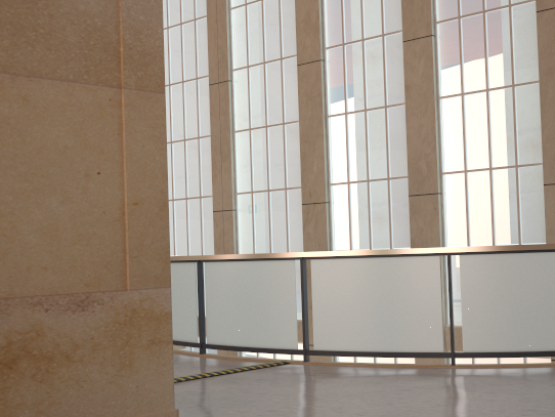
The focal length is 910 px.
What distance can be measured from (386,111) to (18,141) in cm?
1357

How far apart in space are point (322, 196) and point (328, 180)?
0.41 meters

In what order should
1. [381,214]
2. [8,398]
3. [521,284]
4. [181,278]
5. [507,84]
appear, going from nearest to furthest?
[8,398]
[521,284]
[181,278]
[507,84]
[381,214]

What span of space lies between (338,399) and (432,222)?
31.9 feet

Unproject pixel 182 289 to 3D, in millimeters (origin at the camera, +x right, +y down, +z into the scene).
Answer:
(-1728, 1479, 16564)

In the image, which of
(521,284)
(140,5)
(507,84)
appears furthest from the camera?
(507,84)

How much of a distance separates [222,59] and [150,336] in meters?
16.3

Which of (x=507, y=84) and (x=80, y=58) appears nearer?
(x=80, y=58)

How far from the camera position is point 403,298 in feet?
44.7

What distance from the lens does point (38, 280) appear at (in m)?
8.54

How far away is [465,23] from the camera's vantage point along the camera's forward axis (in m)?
19.6

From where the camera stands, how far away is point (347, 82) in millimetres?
21881

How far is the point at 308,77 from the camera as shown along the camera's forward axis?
22550 mm

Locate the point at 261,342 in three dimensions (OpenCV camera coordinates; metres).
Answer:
(-0.26, 2.22, 14.95)

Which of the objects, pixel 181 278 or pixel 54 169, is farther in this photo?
pixel 181 278

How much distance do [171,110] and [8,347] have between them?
1869 cm

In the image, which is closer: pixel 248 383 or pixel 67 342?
pixel 67 342

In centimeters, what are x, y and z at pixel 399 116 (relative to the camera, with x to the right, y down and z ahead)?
(281, -211, 2078)

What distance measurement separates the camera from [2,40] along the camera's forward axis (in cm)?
842

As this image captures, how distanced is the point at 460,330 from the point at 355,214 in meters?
3.90

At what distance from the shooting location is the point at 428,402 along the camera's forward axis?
409 inches

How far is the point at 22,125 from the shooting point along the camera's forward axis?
8.51 m

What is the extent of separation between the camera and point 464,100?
1959cm
